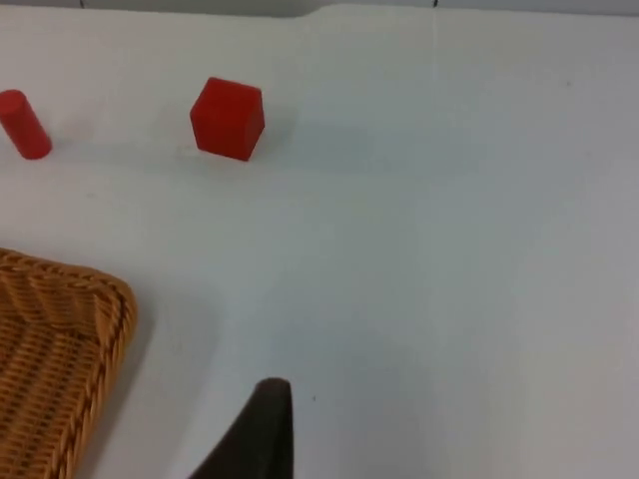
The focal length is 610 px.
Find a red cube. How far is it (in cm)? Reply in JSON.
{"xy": [227, 114], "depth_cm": 52.9}
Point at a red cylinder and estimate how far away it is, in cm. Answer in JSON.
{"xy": [18, 120], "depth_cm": 52.2}
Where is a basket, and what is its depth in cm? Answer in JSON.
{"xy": [67, 316], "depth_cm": 45.4}
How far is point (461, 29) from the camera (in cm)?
66.7
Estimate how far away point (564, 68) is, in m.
0.63
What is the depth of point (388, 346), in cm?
46.6
